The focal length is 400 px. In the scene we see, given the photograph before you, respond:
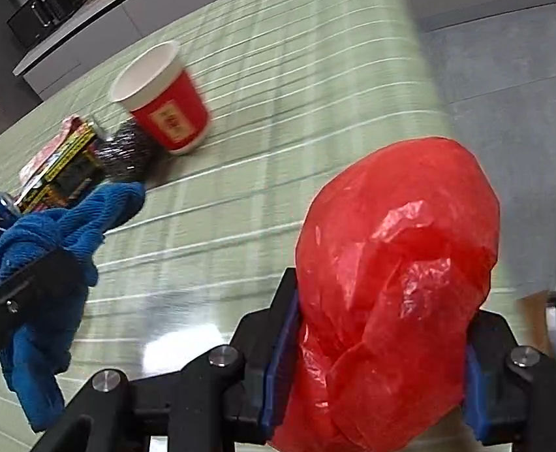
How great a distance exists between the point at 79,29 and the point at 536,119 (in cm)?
219.8

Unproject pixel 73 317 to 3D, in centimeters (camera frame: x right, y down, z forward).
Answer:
(-7.7, 3.5, 13.2)

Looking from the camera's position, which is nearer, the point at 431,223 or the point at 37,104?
the point at 431,223

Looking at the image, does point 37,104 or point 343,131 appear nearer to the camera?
point 343,131

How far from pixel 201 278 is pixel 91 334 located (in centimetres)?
11.5

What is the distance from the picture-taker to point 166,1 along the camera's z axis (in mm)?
1620

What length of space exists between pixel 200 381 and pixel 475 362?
0.193 ft

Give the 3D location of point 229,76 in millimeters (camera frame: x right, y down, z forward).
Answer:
(-56, -154, 401)

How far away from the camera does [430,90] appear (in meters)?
0.272

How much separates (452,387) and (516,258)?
3.581 ft

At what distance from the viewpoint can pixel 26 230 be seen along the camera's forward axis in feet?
0.472

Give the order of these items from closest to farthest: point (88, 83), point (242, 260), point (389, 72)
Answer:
1. point (242, 260)
2. point (389, 72)
3. point (88, 83)

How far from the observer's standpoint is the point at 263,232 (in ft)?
0.861

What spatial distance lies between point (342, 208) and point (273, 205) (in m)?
0.171

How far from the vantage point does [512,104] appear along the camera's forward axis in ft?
4.102

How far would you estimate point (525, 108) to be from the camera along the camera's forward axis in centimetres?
121.4

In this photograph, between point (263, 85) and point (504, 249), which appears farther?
point (504, 249)

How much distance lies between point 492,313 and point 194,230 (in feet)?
0.769

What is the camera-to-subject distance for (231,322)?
236mm

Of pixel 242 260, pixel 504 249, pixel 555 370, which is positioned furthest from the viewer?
pixel 504 249

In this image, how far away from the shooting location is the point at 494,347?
80mm

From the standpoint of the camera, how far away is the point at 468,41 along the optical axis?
1.528 meters

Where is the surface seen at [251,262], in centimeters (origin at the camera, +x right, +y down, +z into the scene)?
(-1.7, 2.3, 25.4)
